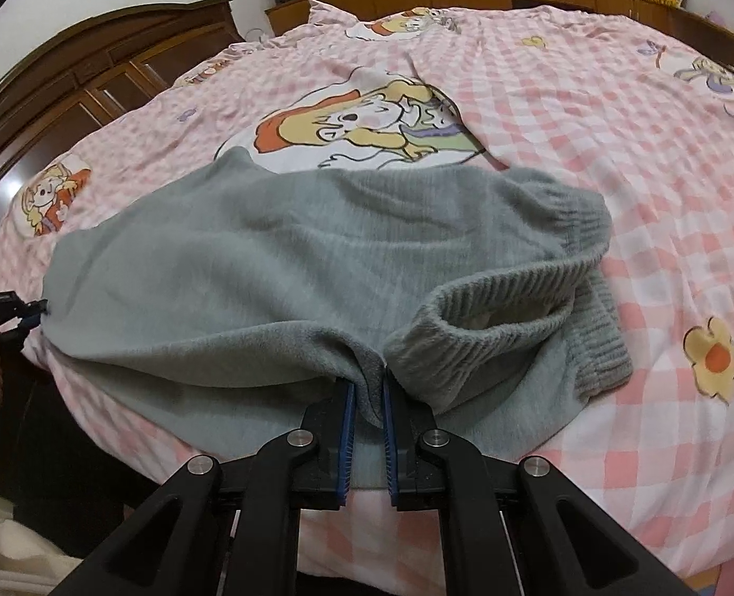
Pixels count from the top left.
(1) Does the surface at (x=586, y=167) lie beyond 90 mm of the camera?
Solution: yes
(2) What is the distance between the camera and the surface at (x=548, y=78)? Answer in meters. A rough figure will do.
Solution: 0.28 m
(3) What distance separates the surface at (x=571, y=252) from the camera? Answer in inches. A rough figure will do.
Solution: 5 in
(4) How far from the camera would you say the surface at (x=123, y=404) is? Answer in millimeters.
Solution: 162 mm
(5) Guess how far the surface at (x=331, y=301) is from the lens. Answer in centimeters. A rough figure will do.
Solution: 16 cm
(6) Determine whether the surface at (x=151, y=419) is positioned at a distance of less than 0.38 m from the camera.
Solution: yes
